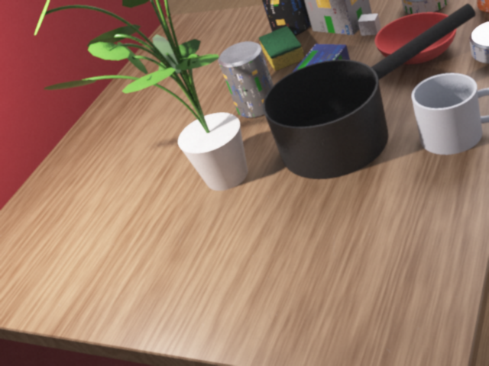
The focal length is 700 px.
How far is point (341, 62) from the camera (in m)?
1.055
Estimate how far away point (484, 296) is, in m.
0.775
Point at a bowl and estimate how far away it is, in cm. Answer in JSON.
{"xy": [409, 31], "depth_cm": 121.5}
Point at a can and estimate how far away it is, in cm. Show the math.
Location: (246, 77)
Endpoints: (235, 44), (262, 115)
Size in the image = √((262 − 235)² + (115 − 44)²) = 76 px
Actual size ≈ 12.5 cm
Depth = focal length × actual size / size in the image = 700 × 12.5 / 76 = 115.1 cm
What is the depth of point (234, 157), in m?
1.022
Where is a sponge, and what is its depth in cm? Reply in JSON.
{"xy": [281, 48], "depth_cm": 127.6}
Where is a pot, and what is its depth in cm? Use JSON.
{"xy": [335, 100], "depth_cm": 110.6}
